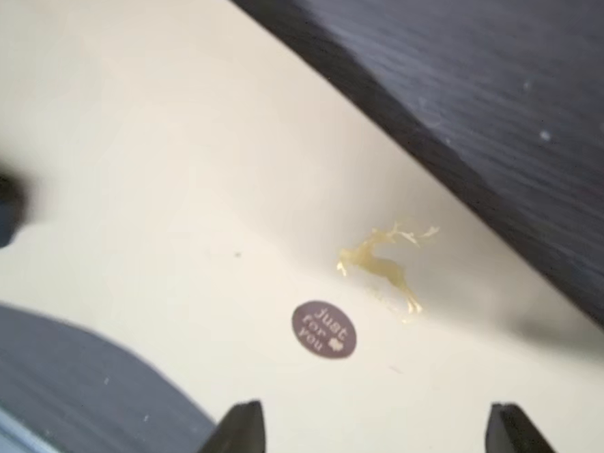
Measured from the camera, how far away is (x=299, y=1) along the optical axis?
0.10 meters

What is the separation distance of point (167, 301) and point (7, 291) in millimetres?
98

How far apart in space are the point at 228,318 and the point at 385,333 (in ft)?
0.17

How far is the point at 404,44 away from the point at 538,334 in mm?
74

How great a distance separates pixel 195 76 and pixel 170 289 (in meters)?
0.07

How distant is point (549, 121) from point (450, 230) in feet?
0.11

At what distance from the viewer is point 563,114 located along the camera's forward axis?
0.09m

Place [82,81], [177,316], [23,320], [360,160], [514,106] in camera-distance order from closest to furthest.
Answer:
[514,106], [360,160], [82,81], [177,316], [23,320]

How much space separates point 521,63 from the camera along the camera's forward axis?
0.279 feet

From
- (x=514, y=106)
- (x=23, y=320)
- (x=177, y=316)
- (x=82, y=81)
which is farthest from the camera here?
(x=23, y=320)

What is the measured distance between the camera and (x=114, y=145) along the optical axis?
0.14m

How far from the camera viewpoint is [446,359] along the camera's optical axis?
12.5 cm

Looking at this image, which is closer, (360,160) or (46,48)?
(360,160)

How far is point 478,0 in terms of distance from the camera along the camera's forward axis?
84 millimetres

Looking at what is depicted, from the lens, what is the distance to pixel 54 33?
5.18 inches

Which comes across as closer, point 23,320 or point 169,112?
point 169,112

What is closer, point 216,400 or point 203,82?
point 203,82

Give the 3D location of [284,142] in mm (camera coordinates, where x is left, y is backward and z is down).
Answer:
(4, -118, -20)

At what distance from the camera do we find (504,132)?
3.67 inches

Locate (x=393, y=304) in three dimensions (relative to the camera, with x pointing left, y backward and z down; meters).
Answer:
(-0.025, -0.125, 0.019)

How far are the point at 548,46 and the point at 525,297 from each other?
0.185 feet

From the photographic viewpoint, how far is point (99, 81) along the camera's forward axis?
0.431ft

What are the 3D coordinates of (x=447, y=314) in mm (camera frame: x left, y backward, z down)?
(-38, -118, 21)
